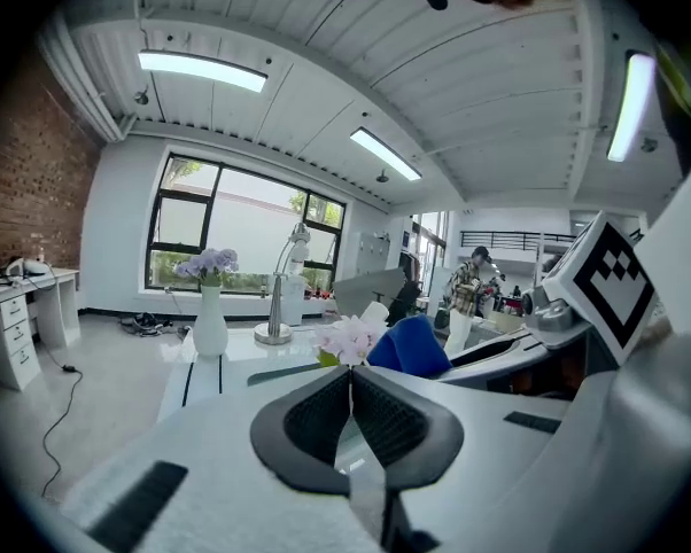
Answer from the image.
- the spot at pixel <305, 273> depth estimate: 3.6 m
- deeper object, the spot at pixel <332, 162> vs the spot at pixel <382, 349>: the spot at pixel <332, 162>
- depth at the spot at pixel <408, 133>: 1.6 m
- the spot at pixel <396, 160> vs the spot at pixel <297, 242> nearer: the spot at pixel <297, 242>
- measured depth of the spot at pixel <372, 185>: 3.4 m
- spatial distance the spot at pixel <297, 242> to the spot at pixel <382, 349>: 0.4 m
